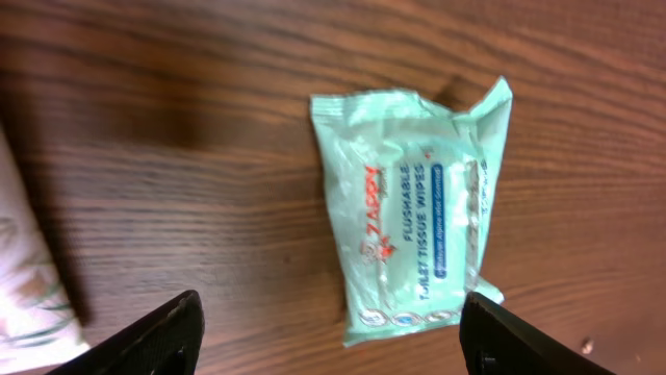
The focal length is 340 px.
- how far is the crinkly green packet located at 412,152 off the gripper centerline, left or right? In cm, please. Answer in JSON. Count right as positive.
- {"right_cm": 3.2}
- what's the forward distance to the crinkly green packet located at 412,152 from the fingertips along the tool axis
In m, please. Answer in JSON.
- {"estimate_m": 0.055}
